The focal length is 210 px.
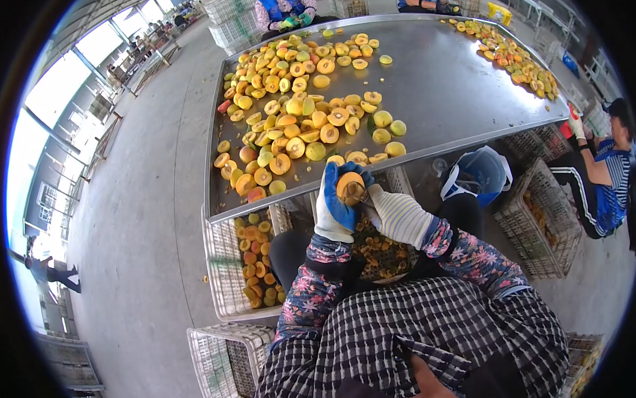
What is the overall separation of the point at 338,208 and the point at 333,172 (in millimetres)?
66

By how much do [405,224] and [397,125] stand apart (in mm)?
409

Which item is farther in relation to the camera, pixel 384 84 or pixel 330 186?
pixel 384 84

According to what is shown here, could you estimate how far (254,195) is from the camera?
0.634 m

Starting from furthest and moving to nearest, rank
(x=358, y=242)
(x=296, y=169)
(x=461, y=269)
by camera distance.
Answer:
(x=358, y=242) > (x=296, y=169) > (x=461, y=269)

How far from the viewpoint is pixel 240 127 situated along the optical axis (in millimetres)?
828

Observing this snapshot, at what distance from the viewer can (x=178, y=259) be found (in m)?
1.164

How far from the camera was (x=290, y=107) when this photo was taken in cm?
65.7

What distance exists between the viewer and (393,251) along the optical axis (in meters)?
0.892

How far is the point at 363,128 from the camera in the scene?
680mm

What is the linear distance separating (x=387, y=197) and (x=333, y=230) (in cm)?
11.5

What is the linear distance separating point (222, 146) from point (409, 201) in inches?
27.98

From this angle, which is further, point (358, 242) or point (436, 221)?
point (358, 242)

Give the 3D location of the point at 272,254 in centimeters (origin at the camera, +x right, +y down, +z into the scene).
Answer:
(-12.2, 14.7, 53.5)

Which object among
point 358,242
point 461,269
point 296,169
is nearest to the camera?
point 461,269

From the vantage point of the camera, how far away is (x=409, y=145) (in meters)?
0.614

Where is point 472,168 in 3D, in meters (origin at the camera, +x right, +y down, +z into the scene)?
(0.785, -0.162, 0.850)

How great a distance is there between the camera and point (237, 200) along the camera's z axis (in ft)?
2.245

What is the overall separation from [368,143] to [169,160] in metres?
1.843

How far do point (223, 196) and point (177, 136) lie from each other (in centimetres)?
164.8

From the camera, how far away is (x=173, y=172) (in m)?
1.540

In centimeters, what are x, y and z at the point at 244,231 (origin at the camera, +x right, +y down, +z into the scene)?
(-38.8, 17.0, 104.7)

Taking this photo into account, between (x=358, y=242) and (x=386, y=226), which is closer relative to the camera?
(x=386, y=226)
